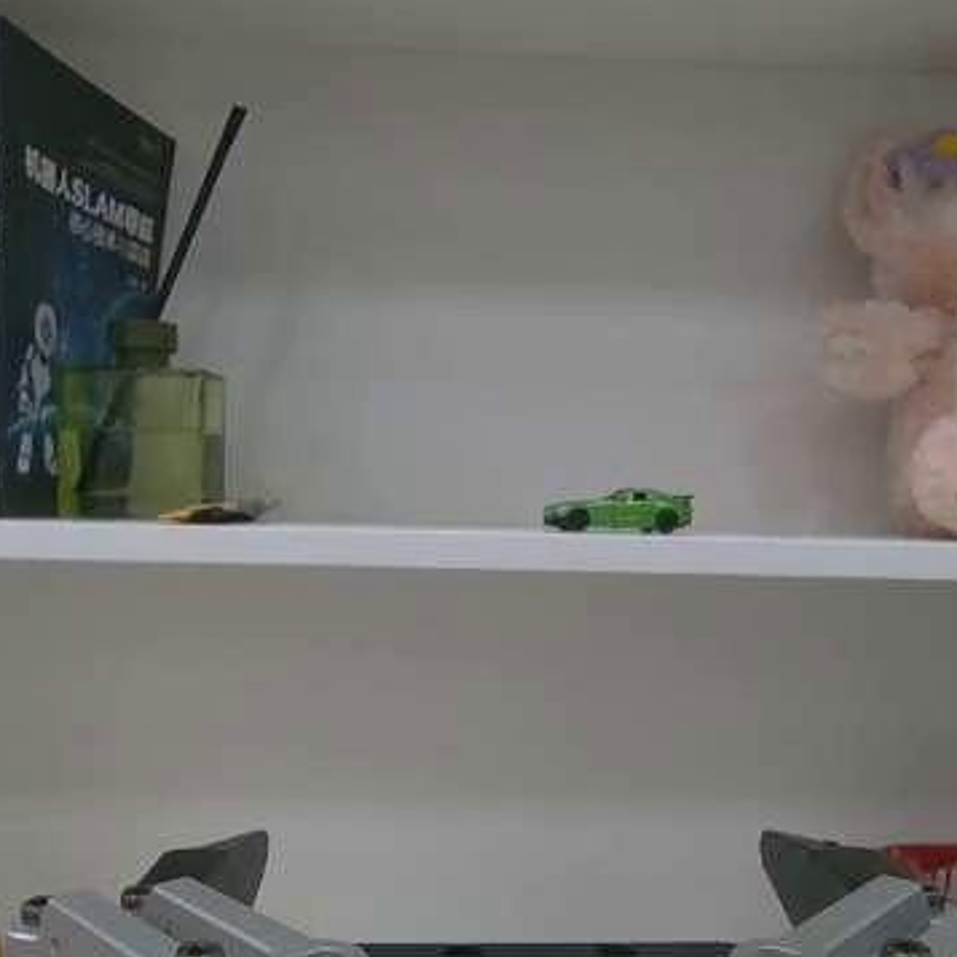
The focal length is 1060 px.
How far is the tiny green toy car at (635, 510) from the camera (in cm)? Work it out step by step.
Physical size ≈ 8.1 cm
Opposite edges: (545, 510), (692, 510)
Size in the image = 692 - 545 = 147 px
Depth = focal length * physical size / size in the image = 1060 * 8.1 / 147 = 58.4 cm
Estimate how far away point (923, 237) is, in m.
0.67
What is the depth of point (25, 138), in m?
0.56
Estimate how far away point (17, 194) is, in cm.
56.0
